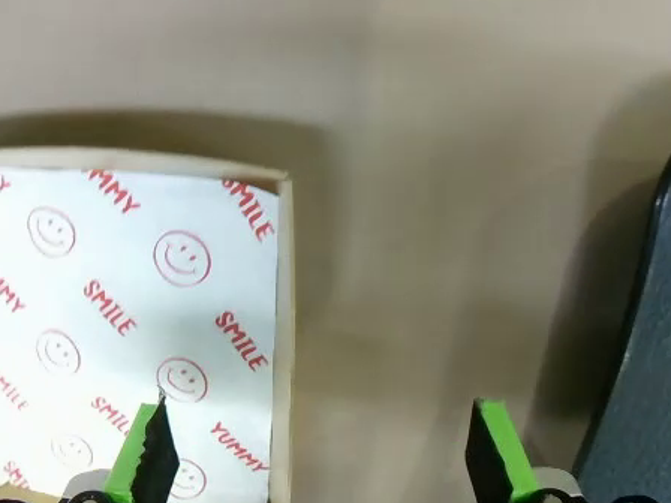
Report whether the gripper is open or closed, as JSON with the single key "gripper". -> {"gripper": "open"}
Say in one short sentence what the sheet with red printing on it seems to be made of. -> It seems to be made of paper.
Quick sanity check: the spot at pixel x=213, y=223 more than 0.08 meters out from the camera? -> Yes.
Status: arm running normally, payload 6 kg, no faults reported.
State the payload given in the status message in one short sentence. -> The payload is 6 kg.
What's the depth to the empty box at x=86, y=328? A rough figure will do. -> 0.16 meters.
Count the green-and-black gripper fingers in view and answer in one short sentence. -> There are two green-and-black gripper fingers in view.
